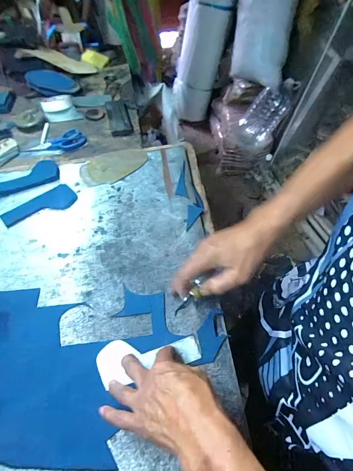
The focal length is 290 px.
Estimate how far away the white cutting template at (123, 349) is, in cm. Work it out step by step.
Opposite edges: (97, 370), (195, 338)
Real size parallel to the image plane ≈ 14.0 cm
Size in pixels = √((195 - 97)² + (370 - 338)²) = 103 px
Depth = focal length · real size / size in pixels = 290 · 14.0 / 103 = 39.4 cm
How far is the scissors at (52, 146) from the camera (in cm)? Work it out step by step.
Opposite edges: (22, 152), (77, 129)
Real size parallel to the image plane ≈ 14.5 cm
Size in pixels = √((77 - 22)² + (152 - 129)²) = 60 px
Depth = focal length · real size / size in pixels = 290 · 14.5 / 60 = 70.1 cm
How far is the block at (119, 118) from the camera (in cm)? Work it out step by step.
Opposite edges: (113, 100), (124, 136)
Real size parallel to the image plane ≈ 10.2 cm
Size in pixels = √((124 - 113)² + (136 - 100)²) = 38 px
Depth = focal length · real size / size in pixels = 290 · 10.2 / 38 = 77.8 cm
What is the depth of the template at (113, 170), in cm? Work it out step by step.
Opposite edges: (80, 175), (147, 159)
Real size parallel to the image plane ≈ 14.9 cm
Size in pixels = √((147 - 80)² + (175 - 159)²) = 69 px
Depth = focal length · real size / size in pixels = 290 · 14.9 / 69 = 62.6 cm
